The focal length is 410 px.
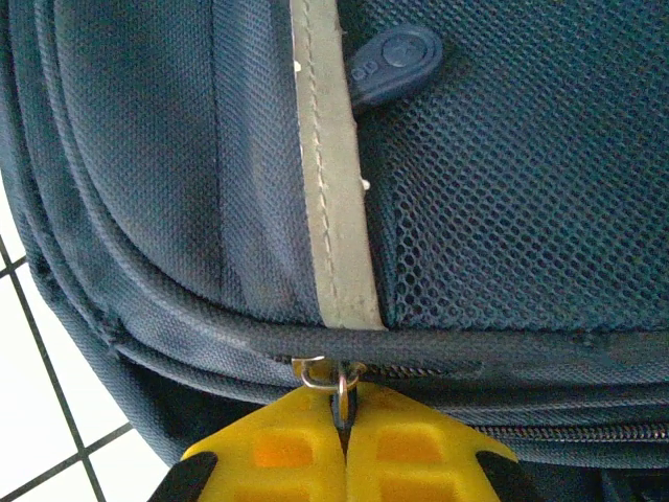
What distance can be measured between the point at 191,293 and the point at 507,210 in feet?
0.216

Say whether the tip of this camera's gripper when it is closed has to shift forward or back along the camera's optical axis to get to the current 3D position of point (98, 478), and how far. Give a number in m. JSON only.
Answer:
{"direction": "forward", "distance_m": 0.092}

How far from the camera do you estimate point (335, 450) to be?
2.50 inches

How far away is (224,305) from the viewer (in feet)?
0.282

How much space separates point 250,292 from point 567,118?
0.242ft

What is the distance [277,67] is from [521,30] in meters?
0.053

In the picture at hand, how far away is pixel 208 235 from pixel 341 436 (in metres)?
0.049

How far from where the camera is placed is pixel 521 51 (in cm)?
8.7

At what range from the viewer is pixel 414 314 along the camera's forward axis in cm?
7.7

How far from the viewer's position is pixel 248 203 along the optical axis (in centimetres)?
8.7

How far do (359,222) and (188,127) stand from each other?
0.161 feet

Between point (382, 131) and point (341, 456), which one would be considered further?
point (382, 131)

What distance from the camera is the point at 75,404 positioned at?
192 millimetres

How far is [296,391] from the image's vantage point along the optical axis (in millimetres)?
86

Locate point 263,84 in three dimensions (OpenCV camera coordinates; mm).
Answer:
(-15, -36, 87)

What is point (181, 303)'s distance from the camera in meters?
0.084

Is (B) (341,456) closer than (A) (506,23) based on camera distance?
Yes

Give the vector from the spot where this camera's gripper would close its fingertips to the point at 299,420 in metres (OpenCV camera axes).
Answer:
(-0.008, -0.005, -0.020)

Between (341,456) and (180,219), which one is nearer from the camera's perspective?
(341,456)

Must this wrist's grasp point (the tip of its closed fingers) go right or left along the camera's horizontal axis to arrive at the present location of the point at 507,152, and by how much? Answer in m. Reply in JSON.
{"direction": "right", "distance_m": 0.033}

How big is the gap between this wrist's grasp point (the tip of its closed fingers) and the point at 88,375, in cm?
15.5

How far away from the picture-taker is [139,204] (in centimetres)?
8.8

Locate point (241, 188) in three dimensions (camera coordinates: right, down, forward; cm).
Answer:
(-2.0, -1.4, 8.8)

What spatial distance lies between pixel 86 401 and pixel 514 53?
21.7cm

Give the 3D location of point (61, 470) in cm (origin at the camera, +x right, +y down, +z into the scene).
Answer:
(-12.6, 9.9, 18.8)
